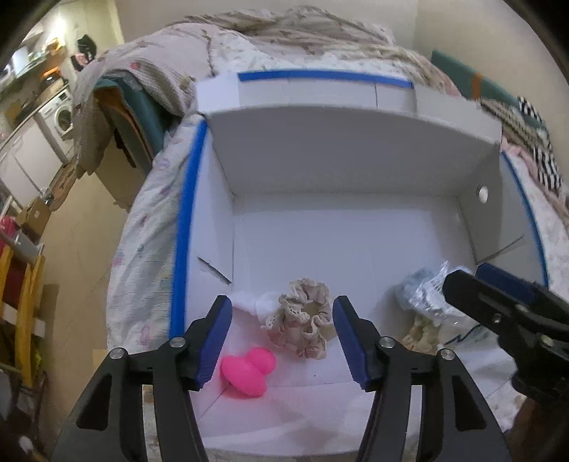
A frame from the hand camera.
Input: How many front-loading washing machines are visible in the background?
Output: One
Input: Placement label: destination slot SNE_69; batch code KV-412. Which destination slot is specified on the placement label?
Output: SNE_69
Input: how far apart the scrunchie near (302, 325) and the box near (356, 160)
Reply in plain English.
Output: Straight line: 16.4 centimetres.
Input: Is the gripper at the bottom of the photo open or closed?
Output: Open
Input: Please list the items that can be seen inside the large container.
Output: Pink rounded object, white object, brown-and-cream ruffled fabric, pale blue-grey item, clear crinkled item, tan item
